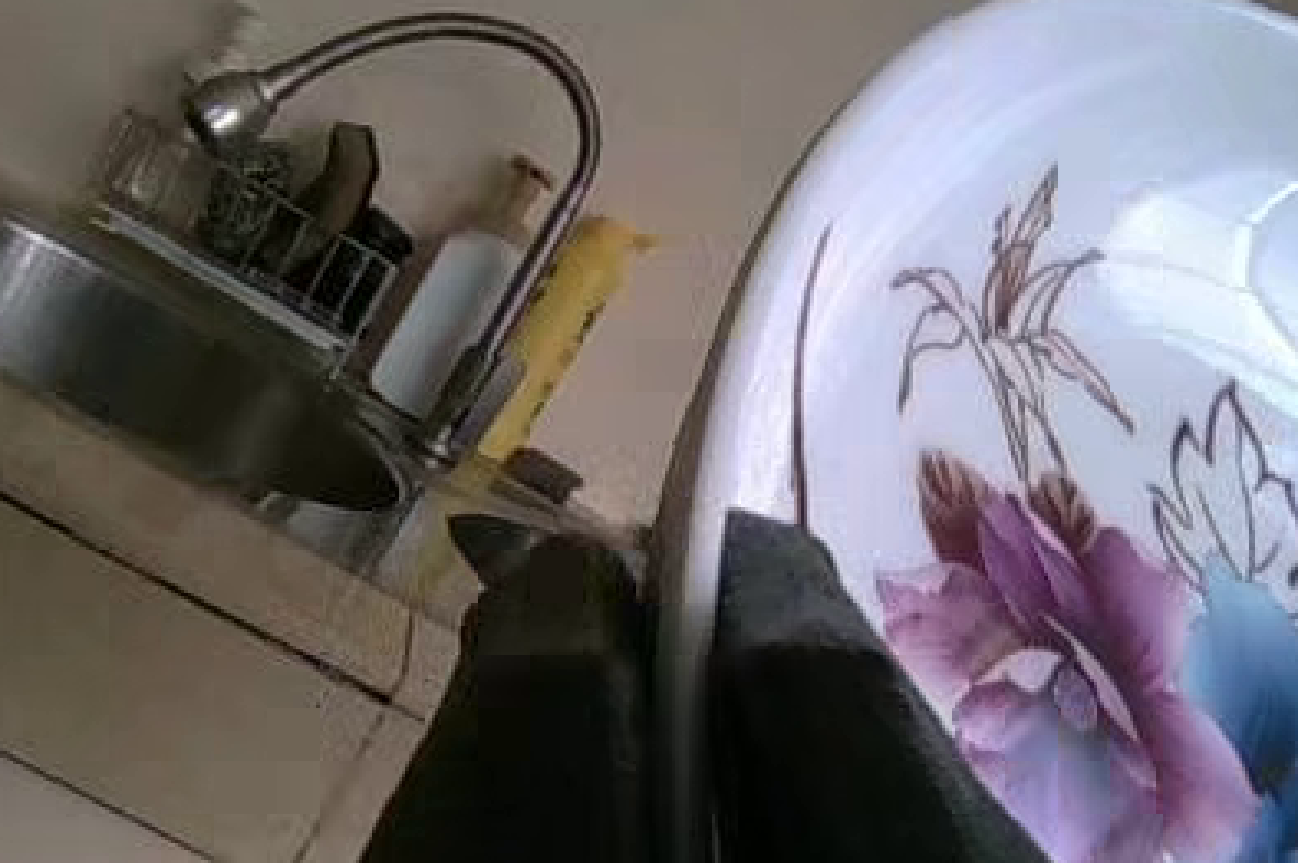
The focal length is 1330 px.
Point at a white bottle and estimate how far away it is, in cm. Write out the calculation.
Location: (476, 265)
Endpoints: (390, 399), (539, 165)
Size in pixels = √((539 - 390)² + (399 - 165)²) = 277 px
Actual size ≈ 18.6 cm
Depth = focal length × actual size / size in pixels = 1330 × 18.6 / 277 = 89.3 cm
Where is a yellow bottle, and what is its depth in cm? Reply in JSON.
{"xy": [591, 265], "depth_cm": 91.5}
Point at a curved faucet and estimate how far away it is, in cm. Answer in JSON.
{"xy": [235, 103], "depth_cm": 69.8}
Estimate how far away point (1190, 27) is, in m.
0.146
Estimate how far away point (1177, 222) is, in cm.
15.9
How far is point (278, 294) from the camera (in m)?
0.884
